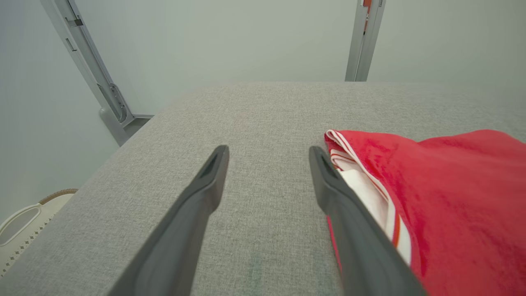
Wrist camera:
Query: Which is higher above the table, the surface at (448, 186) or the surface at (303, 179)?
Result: The surface at (448, 186)
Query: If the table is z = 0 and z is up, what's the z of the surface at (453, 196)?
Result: Roughly 0.027 m
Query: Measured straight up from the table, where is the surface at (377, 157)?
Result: Roughly 0.025 m
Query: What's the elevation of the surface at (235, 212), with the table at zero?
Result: Roughly 0.000 m
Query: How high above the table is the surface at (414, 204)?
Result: Roughly 0.025 m
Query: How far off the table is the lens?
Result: Roughly 0.168 m
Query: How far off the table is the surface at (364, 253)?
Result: Roughly 0.101 m
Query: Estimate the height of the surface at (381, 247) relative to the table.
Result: Roughly 0.103 m
